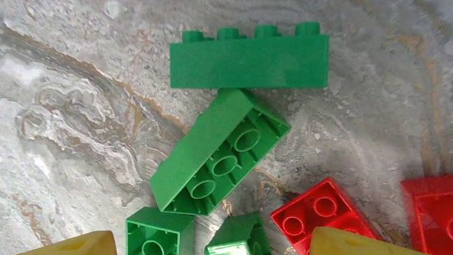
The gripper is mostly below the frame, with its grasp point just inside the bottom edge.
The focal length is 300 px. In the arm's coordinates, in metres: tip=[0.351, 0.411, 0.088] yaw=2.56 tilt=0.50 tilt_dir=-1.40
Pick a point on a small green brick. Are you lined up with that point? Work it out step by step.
Small green brick: pixel (161, 252)
Spot straight below the gripper: (257, 188)
Gap right in the picture ≈ -0.048 m
Gap up in the picture ≈ -0.034 m
Picture right, in the arm's axes = (cos(yaw), sin(yaw)) = (cos(2.56), sin(2.56)) = (-0.836, 0.549)
Picture up, in the arm's axes = (-sin(yaw), cos(yaw)) = (-0.549, -0.836)
Move = gap right * picture right + gap up * picture up = -0.048 * (-0.836, 0.549) + (-0.034) * (-0.549, -0.836) = (0.059, 0.002) m
Goal = tip + move = (0.351, 0.411) + (0.059, 0.002) = (0.410, 0.413) m
Length of the move = sqrt(0.059^2 + 0.002^2) = 0.059 m
Lined up (within 0.02 m)? 0.059 >= 0.02, so no
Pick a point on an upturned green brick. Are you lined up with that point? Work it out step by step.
Upturned green brick: pixel (221, 152)
Spot straight below the gripper: (257, 188)
Gap right in the picture ≈ -0.009 m
Gap up in the picture ≈ 0.023 m
Picture right, in the arm's axes = (cos(yaw), sin(yaw)) = (cos(2.56), sin(2.56)) = (-0.836, 0.549)
Picture up, in the arm's axes = (-sin(yaw), cos(yaw)) = (-0.549, -0.836)
Move = gap right * picture right + gap up * picture up = -0.009 * (-0.836, 0.549) + 0.023 * (-0.549, -0.836) = (-0.005, -0.024) m
Goal = tip + move = (0.351, 0.411) + (-0.005, -0.024) = (0.346, 0.387) m
Length of the move = sqrt((-0.005)^2 + (-0.024)^2) = 0.025 m
Lined up (within 0.02 m)? 0.025 >= 0.02, so no
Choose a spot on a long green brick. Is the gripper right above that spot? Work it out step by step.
Long green brick: pixel (248, 63)
Spot straight below the gripper: (257, 188)
Gap right in the picture ≈ 0.005 m (measured parallel to the ground, though from here the point appears left of the landing spot)
Gap up in the picture ≈ 0.060 m
Picture right, in the arm's axes = (cos(yaw), sin(yaw)) = (cos(2.56), sin(2.56)) = (-0.836, 0.549)
Picture up, in the arm's axes = (-sin(yaw), cos(yaw)) = (-0.549, -0.836)
Move = gap right * picture right + gap up * picture up = 0.005 * (-0.836, 0.549) + 0.060 * (-0.549, -0.836) = (-0.037, -0.047) m
Goal = tip + move = (0.351, 0.411) + (-0.037, -0.047) = (0.314, 0.364) m
Length of the move = sqrt((-0.037)^2 + (-0.047)^2) = 0.060 m
Lined up (within 0.02 m)? 0.060 >= 0.02, so no
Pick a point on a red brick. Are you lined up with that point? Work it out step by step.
Red brick: pixel (323, 214)
Spot straight below the gripper: (257, 188)
Gap right in the picture ≈ 0.033 m
Gap up in the picture ≈ -0.002 m
Picture right, in the arm's axes = (cos(yaw), sin(yaw)) = (cos(2.56), sin(2.56)) = (-0.836, 0.549)
Picture up, in the arm's axes = (-sin(yaw), cos(yaw)) = (-0.549, -0.836)
Move = gap right * picture right + gap up * picture up = 0.033 * (-0.836, 0.549) + (-0.002) * (-0.549, -0.836) = (-0.026, 0.020) m
Goal = tip + move = (0.351, 0.411) + (-0.026, 0.020) = (0.325, 0.431) m
Length of the move = sqrt((-0.026)^2 + 0.020^2) = 0.033 m
Lined up (within 0.02 m)? 0.033 >= 0.02, so no
